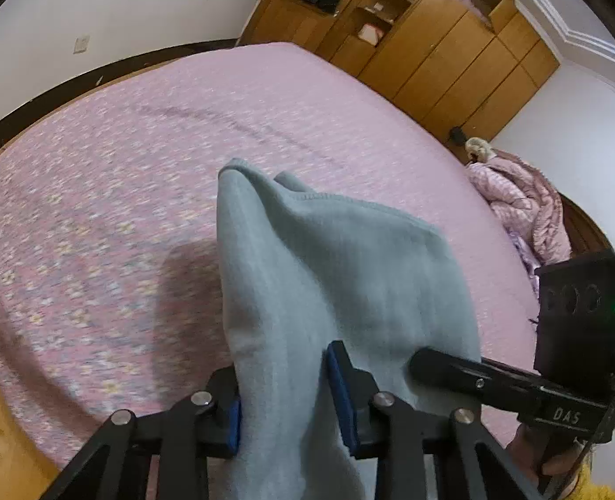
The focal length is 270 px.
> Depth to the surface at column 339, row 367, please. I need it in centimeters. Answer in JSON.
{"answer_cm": 9.4}
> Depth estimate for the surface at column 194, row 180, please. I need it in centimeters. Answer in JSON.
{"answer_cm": 20.1}
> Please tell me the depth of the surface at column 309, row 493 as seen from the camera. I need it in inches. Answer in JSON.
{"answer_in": 3.0}
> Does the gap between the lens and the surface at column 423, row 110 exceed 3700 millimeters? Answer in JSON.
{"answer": false}
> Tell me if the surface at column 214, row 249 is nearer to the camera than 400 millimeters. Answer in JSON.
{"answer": true}
